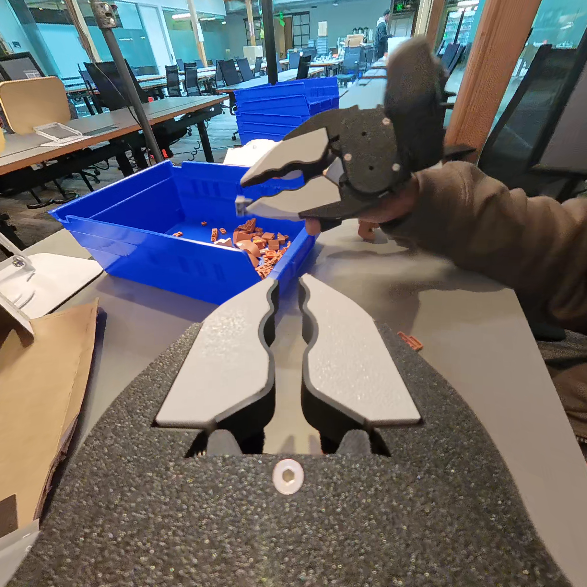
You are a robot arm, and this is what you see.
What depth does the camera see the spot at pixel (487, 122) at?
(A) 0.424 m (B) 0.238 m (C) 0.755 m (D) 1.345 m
D
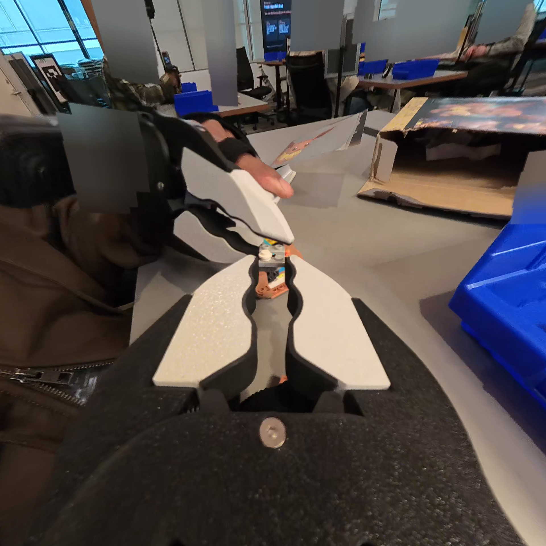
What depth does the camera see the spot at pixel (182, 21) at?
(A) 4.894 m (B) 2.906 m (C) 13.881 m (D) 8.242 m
A
